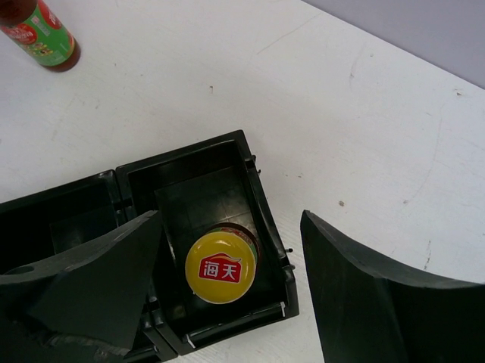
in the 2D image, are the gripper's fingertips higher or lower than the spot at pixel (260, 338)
higher
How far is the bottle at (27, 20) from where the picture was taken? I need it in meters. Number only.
0.292
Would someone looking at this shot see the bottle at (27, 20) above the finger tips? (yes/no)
yes
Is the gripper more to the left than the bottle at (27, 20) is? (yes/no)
no
